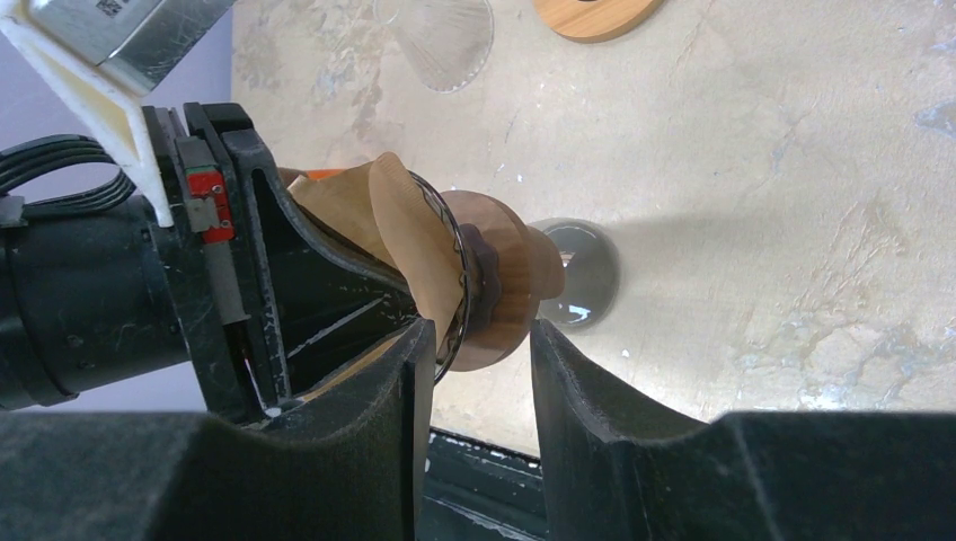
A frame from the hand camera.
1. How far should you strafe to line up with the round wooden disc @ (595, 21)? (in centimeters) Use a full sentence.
The left/right displacement of the round wooden disc @ (595, 21) relative to the tool tip is 8.2 cm to the right.
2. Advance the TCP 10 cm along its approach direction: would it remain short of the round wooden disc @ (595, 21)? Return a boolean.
True
